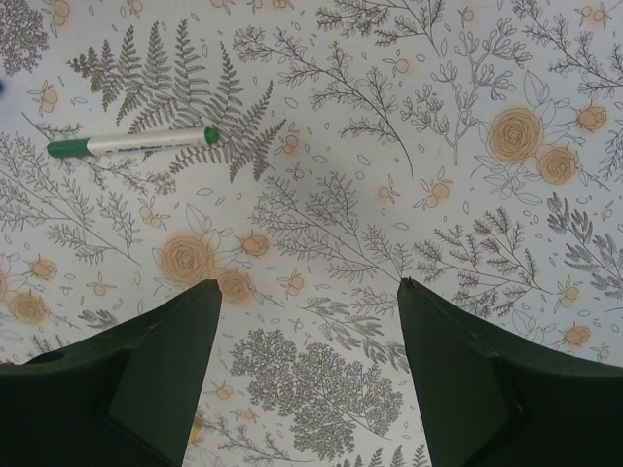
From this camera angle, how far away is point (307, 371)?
0.322m

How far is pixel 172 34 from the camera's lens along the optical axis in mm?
264

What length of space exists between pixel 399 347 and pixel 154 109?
0.872 ft

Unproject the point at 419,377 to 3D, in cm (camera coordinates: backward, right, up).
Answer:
(-12.5, 3.5, -4.6)

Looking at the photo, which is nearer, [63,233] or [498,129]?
[498,129]

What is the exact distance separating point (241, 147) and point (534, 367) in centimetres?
25.1

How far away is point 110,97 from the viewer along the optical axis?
0.274 m

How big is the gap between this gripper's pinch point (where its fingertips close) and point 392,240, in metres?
0.161

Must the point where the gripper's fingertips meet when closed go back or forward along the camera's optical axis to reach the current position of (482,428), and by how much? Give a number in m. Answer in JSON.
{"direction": "back", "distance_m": 0.072}

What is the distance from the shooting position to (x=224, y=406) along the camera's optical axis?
331 mm

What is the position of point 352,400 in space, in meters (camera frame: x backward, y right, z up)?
(-0.329, 0.035, -0.140)

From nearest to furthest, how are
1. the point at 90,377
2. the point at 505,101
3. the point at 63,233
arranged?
the point at 90,377
the point at 505,101
the point at 63,233

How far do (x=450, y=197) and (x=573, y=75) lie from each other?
0.390 feet

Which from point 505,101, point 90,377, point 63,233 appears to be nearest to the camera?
point 90,377

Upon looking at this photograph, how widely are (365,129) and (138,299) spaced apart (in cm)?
22.3

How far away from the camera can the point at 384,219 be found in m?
0.292

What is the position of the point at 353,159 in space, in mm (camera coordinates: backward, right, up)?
(-282, 31, 58)

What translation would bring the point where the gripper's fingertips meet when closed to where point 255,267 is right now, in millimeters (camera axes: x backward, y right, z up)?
(-153, -43, -4)

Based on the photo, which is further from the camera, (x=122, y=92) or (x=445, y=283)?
(x=445, y=283)

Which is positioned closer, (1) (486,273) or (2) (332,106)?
(2) (332,106)

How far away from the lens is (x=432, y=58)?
0.873ft

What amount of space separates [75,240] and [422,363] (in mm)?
287

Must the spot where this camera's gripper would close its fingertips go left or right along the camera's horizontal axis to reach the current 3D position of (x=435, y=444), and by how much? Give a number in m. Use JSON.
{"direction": "right", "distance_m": 0.037}

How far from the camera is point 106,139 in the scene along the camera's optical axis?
271 mm

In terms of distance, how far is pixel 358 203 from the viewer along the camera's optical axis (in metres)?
0.290

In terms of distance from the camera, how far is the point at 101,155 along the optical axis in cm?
27.7
